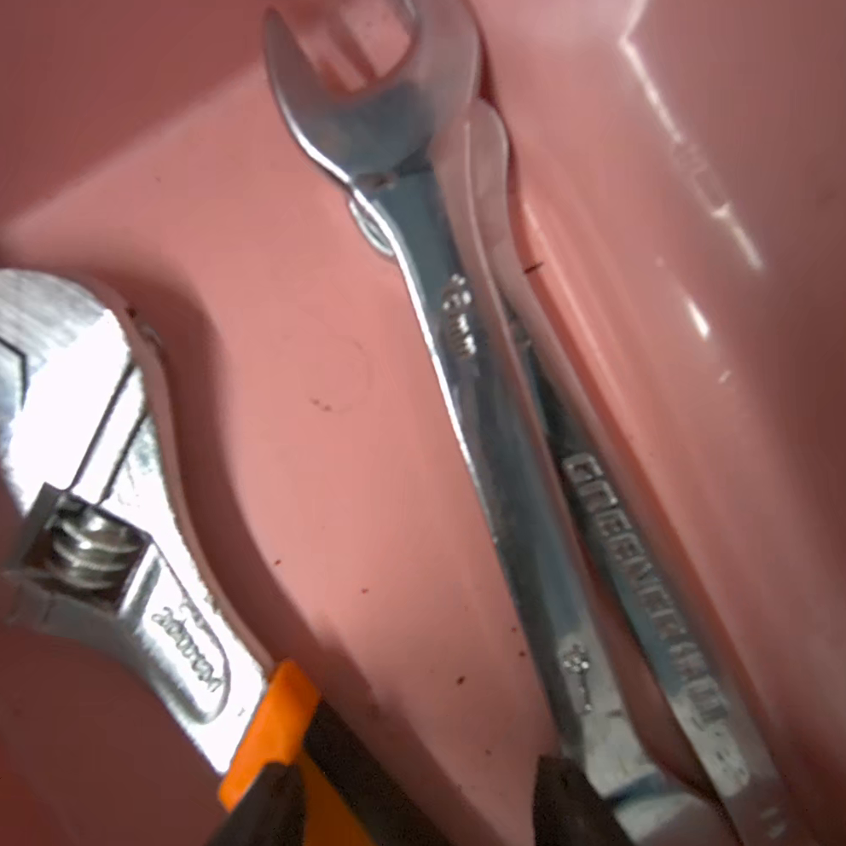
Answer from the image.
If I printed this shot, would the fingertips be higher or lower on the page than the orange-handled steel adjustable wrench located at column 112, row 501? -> The fingertips are lower in the shot.
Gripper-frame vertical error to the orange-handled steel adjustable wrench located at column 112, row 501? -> You'd move 38 mm up.
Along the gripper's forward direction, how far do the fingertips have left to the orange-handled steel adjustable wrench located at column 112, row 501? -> I'd say 23 mm.
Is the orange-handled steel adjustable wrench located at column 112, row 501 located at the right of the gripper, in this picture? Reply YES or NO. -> NO
